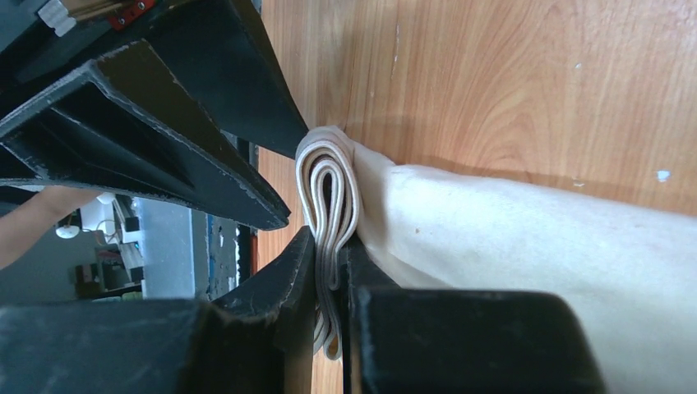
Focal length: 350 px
**Judging from the image, how far is the surface at x=587, y=48 from the surface at x=404, y=68?**
About 5.8 centimeters

**What distance separates the surface at x=301, y=53 from the surface at x=530, y=194?**
About 13.5 centimeters

**Work out how far the surface at x=445, y=107 is from the camera's viewpoint.**
About 11.6 centimeters

**Of the surface at x=301, y=53 and the surface at x=512, y=173, is the latter farther from the camera? (Y/N)**
N

**Estimate depth: the surface at x=587, y=48.**
About 8.3 centimeters

